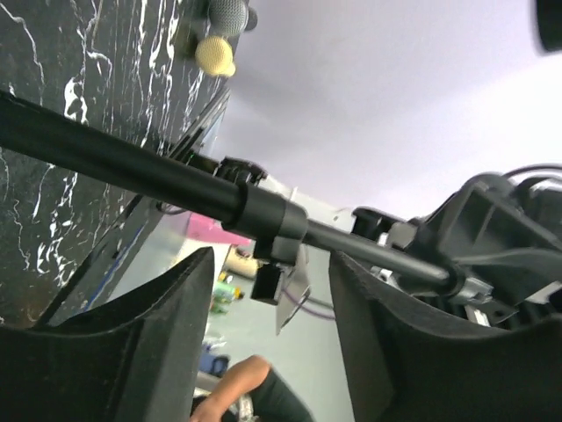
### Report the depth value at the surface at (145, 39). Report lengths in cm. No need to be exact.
30

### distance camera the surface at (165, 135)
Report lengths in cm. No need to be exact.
47

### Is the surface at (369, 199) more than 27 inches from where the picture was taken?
yes

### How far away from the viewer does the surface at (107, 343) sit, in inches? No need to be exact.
2

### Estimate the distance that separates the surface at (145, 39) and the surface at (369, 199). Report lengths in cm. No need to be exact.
79

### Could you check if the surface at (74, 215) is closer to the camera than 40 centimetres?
yes

